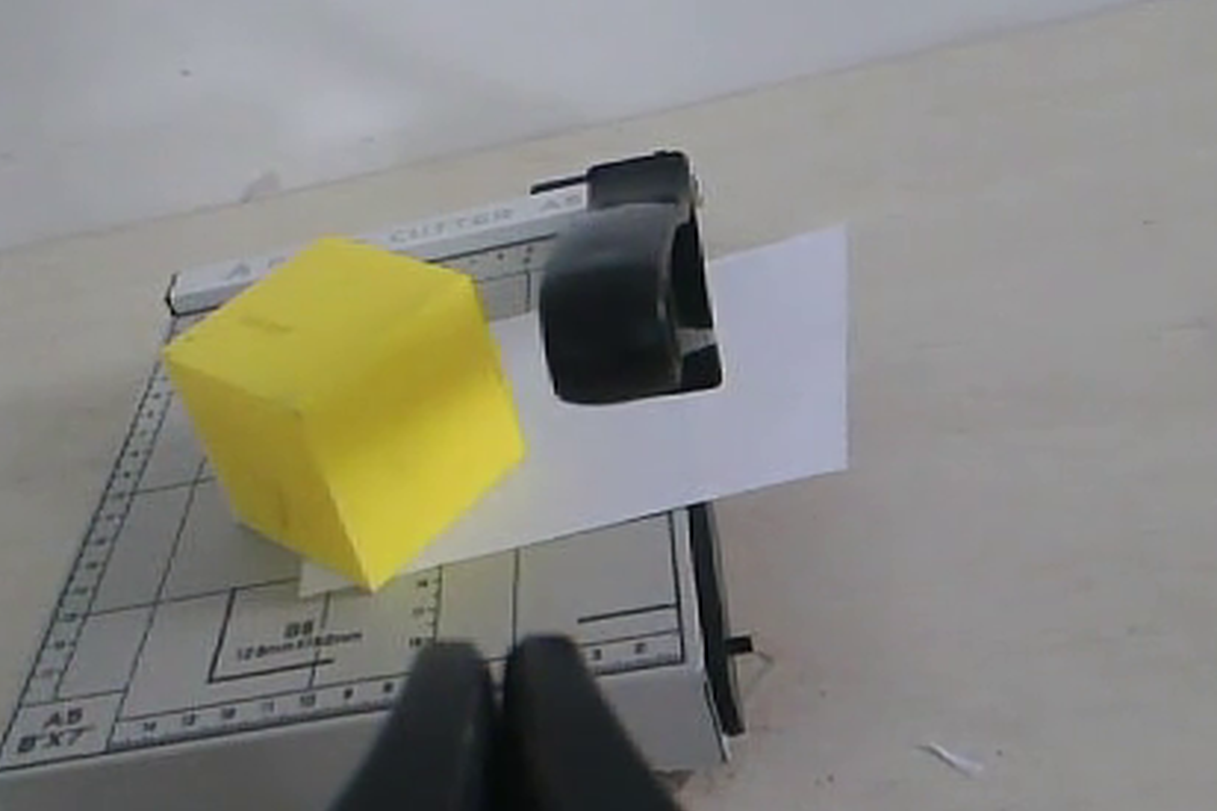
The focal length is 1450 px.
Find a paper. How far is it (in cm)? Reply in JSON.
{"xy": [602, 467], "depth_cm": 38.8}
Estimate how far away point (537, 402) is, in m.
0.421
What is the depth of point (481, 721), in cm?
10.0
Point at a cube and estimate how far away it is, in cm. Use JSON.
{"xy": [346, 393], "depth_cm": 34.9}
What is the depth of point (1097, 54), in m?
0.583
